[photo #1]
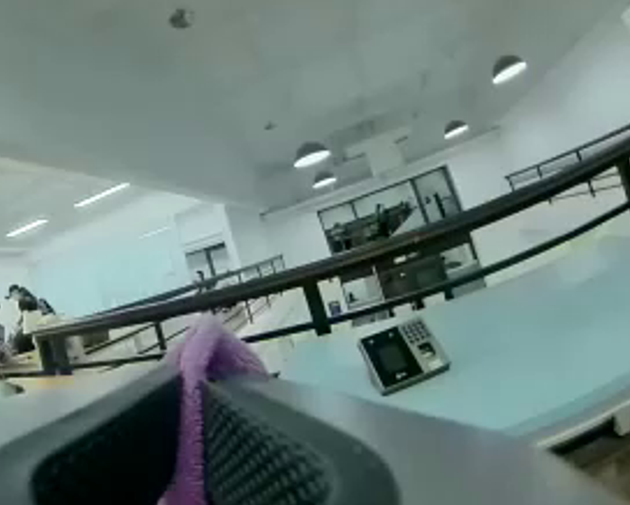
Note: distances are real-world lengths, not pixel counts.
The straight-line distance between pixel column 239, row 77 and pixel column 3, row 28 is 2.8 metres.
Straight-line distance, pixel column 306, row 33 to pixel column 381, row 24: 1.0 metres.
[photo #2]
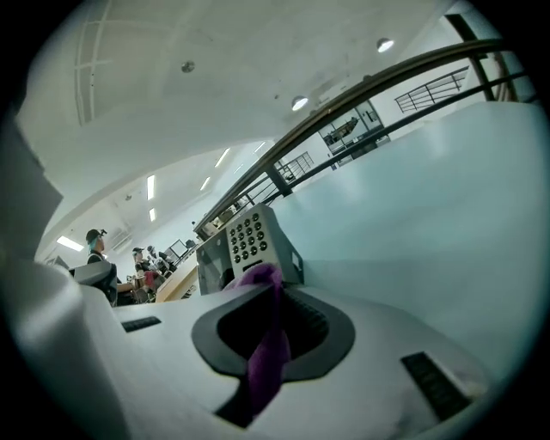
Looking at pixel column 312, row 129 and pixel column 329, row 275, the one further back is pixel column 312, row 129.
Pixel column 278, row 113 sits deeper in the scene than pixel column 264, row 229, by 3.8 metres.
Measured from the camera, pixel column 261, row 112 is 3.3 metres away.
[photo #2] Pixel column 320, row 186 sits 0.5 metres from the camera.
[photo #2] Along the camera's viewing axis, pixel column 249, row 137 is 3.2 metres out.
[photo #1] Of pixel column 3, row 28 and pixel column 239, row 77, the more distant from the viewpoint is pixel column 239, row 77.
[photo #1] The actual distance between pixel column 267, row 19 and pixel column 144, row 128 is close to 1.7 metres.
